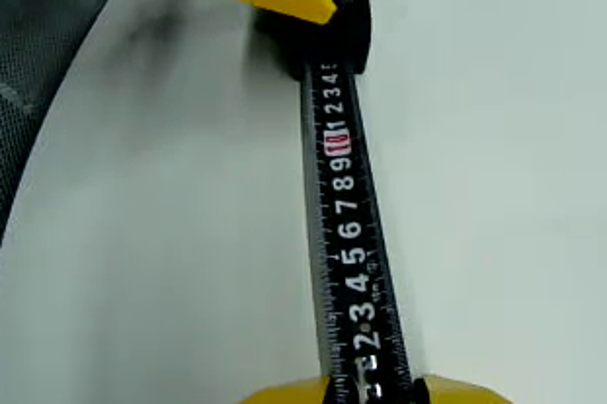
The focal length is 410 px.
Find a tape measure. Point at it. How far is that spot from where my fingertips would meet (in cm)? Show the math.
Where the fingertips would meet: pixel (375, 373), depth ≈ 12.5 cm
Tape measure: pixel (358, 315), depth ≈ 12.5 cm
Forward = object depth − fingertip depth = 12.5 − 12.5 = 0.0 cm
Right of the fingertips ≈ -0.6 cm
Down from the fingertips ≈ -2.1 cm
Total distance = √(forward² + right² + down²) = √(0.0² + (-0.6)² + (-2.1)²) = 2.2 cm
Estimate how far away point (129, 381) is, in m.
0.123
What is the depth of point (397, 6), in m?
0.237
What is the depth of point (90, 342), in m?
0.131
